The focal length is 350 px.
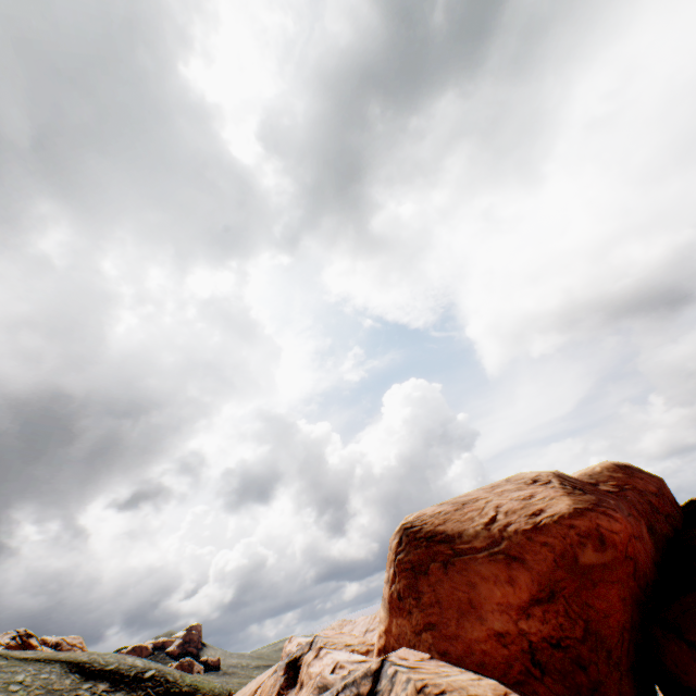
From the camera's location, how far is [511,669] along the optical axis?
36.6 feet

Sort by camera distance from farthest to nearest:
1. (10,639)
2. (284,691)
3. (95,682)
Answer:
(10,639) → (95,682) → (284,691)

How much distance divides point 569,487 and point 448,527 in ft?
21.0

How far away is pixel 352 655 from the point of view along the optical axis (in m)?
14.7

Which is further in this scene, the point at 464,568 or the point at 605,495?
the point at 605,495

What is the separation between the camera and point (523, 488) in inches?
672

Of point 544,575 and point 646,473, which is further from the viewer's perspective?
point 646,473

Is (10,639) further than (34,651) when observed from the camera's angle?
Yes

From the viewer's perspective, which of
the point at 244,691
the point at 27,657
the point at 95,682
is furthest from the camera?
the point at 27,657

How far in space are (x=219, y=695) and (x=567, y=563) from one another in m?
48.5

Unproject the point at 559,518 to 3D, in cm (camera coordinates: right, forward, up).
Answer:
(821, 1351, -661)

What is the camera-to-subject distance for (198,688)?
133 ft

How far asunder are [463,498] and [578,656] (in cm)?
716

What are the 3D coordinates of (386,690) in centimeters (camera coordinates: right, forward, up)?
(120, 1080, -1061)

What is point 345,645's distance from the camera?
21938 mm

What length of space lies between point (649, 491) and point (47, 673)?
59421 mm

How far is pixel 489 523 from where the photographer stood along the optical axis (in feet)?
47.4

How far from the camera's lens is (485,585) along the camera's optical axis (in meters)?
12.3

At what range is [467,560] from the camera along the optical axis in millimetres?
13242

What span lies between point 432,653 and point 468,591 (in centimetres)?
251

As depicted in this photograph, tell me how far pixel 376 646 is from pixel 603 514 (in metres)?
10.8

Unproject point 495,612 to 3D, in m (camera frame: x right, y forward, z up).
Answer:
(5.01, 11.82, -8.99)

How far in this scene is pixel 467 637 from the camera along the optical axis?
1189cm
